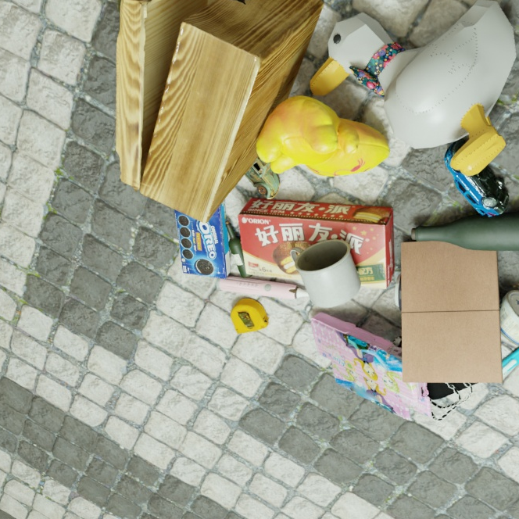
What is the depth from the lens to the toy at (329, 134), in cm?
97.5
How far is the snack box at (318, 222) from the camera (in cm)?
111.8
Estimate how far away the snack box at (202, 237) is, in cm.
119.9
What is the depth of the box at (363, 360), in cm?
117.1
